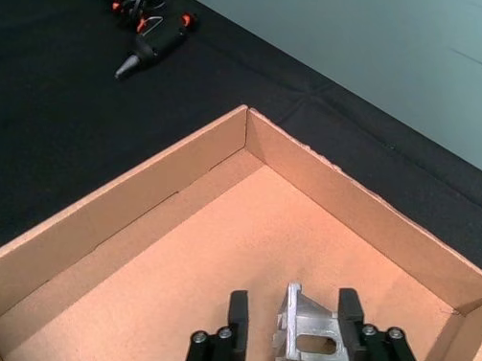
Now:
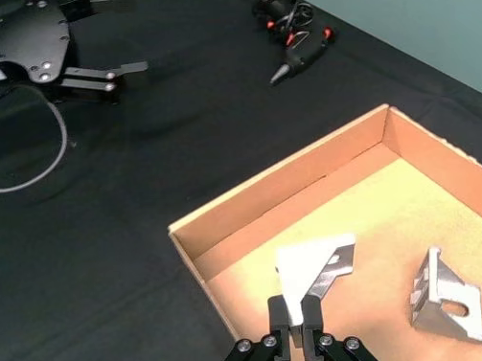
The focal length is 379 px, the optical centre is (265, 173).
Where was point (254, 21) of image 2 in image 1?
[98, 1]
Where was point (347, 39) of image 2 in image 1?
[210, 28]
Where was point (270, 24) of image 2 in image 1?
[115, 5]
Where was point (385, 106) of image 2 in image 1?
[244, 108]
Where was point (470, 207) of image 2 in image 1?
[337, 219]
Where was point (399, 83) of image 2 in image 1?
[265, 79]
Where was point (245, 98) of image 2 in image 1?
[83, 95]
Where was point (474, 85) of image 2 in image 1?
[346, 80]
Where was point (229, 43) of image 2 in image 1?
[67, 26]
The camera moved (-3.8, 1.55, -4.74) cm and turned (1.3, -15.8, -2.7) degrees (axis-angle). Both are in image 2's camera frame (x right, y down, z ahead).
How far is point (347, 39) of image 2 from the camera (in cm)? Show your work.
Same point in image 1: (210, 28)
Lens distortion: small
Corrected for the turn = (210, 28) rotated by (-1.3, 15.8, 2.7) degrees = (322, 38)
Disparity in x = 322 - 347 = -25 px
Pixels from centre = 322 - 265 = 57 px
Depth = (focal length * move right - pixels from centre * move ahead) / disparity = (379 * (-3.8) - 57 * (-4.74)) / (-25) = (-1440.2 - (-270.18)) / (-25) = -1170.02 / (-25) = 46.8 cm
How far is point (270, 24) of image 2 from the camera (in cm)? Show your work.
Same point in image 1: (115, 5)
Lens distortion: small
Corrected for the turn = (115, 5) rotated by (-1.3, 15.8, 2.7) degrees = (234, 21)
Disparity in x = 234 - 270 = -36 px
Pixels from centre = 234 - 265 = -31 px
Depth = (focal length * move right - pixels from centre * move ahead) / disparity = (379 * (-3.8) - (-31) * (-4.74)) / (-36) = (-1440.2 - 146.94) / (-36) = -1587.14 / (-36) = 44.1 cm
